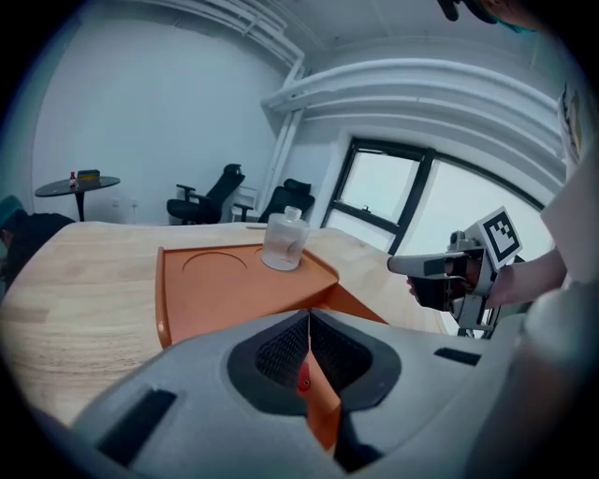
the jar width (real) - 6 cm
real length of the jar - 9 cm
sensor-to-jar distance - 19 cm
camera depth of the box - 14 cm
